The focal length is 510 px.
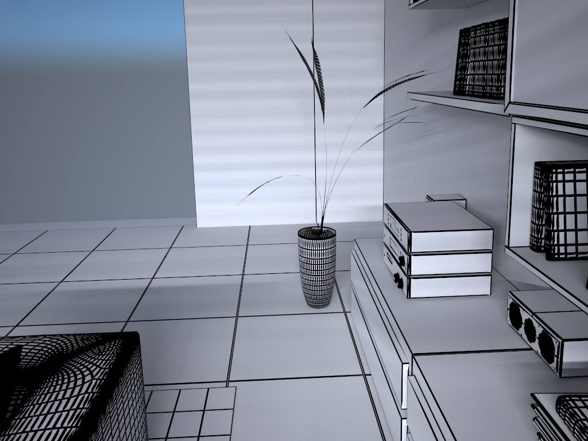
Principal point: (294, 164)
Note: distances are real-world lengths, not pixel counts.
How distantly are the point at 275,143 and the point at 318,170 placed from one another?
446 millimetres

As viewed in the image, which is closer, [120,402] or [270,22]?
[120,402]

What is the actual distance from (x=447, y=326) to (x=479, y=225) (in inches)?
16.7

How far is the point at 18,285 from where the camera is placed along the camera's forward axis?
10.9ft

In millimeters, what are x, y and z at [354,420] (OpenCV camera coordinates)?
(234, 989, 1957)

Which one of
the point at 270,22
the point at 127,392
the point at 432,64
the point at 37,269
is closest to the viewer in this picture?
the point at 127,392

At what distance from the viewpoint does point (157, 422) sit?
1963 millimetres

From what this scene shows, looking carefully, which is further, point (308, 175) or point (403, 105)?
point (308, 175)

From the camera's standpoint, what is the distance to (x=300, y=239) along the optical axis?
282cm

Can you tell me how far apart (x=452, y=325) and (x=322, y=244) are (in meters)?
1.09

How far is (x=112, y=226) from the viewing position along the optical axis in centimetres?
461

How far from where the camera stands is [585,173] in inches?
54.1

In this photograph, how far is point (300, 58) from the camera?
428 centimetres

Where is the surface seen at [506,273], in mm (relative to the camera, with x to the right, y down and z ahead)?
(897, 459, 2133)

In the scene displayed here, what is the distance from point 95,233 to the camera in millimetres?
4402

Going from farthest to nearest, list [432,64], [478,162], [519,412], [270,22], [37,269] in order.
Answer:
1. [270,22]
2. [37,269]
3. [432,64]
4. [478,162]
5. [519,412]

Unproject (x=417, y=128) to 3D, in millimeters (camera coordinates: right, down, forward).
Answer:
(827, -237, 3399)

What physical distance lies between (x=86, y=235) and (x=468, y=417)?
377 centimetres

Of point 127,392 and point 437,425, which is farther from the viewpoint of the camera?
point 127,392

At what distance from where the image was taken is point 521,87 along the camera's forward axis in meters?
1.35

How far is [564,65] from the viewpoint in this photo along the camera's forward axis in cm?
115

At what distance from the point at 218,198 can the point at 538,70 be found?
349 centimetres

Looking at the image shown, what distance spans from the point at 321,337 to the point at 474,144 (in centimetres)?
122
